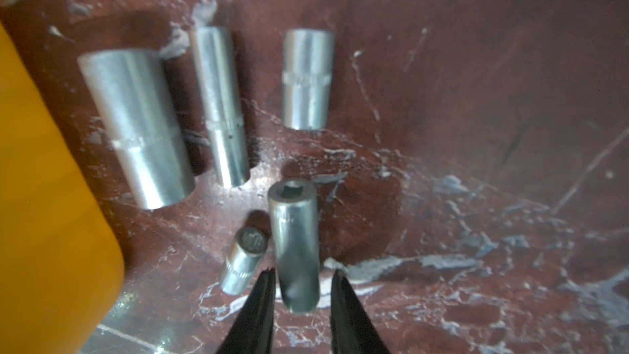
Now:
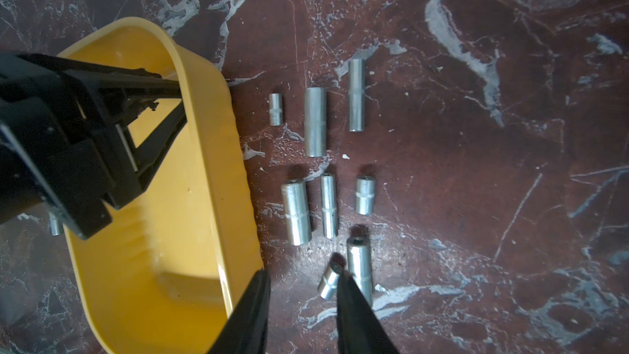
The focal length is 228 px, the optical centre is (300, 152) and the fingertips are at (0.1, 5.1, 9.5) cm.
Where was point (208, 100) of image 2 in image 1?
out of view
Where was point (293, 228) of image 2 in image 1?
[139, 172]
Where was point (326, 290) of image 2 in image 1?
[231, 280]
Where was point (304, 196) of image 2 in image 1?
[159, 93]
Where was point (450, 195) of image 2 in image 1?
[505, 76]
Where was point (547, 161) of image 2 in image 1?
out of view
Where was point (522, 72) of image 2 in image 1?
out of view
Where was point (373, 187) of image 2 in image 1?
[325, 57]
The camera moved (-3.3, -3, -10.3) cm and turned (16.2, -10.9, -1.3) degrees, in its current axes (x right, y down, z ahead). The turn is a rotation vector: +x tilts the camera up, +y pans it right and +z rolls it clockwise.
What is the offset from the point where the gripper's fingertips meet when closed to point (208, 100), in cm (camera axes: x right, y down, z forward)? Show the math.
Match in image 1: out of view, so can't triangulate
Estimated depth ≈ 16.0 cm
Right of the camera ≈ -6.5 cm
Down from the camera ≈ -3.4 cm
Offset = (right, down, depth) - fingertips = (-6.5, -3.4, 16.0) - (0.1, 5.1, 9.5) = (-6.6, -8.5, 6.5) cm
Would the fingertips close on that exact spot? no
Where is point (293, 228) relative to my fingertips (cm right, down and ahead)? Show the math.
Match in image 1: (139, 172)
Lens distortion: small
Without the rotation = (139, 172) rotated by (-16.2, 10.9, 1.3) degrees = (189, 231)
Shift in x = 189 - 293 = -104 px
Pixels from centre = 189 - 300 = -111 px
Depth = (focal length · move right - pixels from centre · move ahead) / shift = (228 · (-3.3) - (-111) · (-10.3)) / (-104) = (-752.4 - 1143.3) / (-104) = -1895.7 / (-104) = 18.2 cm
Right of the camera ≈ -0.6 cm
Down from the camera ≈ 5.7 cm
Offset = (right, down, depth) - fingertips = (-0.6, 5.7, 18.2) - (0.1, 5.1, 9.5) = (-0.7, 0.6, 8.7) cm
Would the fingertips close on that exact spot? no
